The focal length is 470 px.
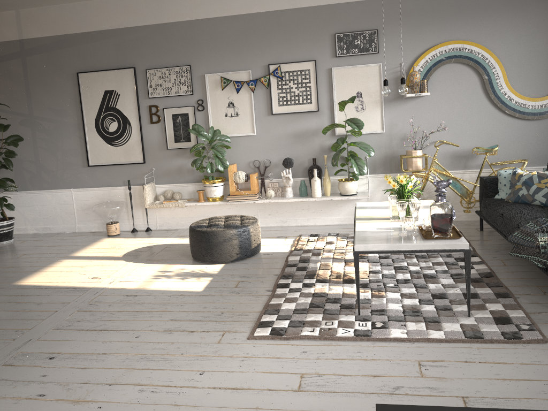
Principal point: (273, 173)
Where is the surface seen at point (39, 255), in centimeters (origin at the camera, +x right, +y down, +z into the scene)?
(-267, 93, 541)

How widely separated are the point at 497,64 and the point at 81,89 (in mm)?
5091

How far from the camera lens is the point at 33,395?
2526 mm

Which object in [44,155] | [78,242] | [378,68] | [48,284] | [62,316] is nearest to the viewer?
[62,316]

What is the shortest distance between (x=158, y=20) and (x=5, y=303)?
12.0ft

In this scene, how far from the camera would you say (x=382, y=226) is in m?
3.54

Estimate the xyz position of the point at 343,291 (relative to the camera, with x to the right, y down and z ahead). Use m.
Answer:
(0.53, 0.90, 3.59)

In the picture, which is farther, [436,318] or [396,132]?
[396,132]

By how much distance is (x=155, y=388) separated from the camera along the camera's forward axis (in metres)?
2.51

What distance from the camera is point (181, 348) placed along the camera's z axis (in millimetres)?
2929

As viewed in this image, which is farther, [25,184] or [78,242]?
[25,184]

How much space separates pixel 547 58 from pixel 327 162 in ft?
8.77

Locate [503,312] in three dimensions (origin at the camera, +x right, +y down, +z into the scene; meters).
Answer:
(1.48, 0.90, 3.06)

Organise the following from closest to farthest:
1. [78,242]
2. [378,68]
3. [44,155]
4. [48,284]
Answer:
[48,284], [378,68], [78,242], [44,155]

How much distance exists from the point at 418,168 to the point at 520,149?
3.90 ft

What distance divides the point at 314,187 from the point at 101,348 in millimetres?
3133

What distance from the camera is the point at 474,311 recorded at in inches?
122

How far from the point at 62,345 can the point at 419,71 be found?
446 centimetres

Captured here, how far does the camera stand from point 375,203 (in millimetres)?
4388

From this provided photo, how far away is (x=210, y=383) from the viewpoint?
2.52 metres

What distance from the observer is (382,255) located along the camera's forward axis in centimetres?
442

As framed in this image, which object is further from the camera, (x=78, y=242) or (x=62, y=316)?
(x=78, y=242)

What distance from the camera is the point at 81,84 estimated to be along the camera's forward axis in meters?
6.18
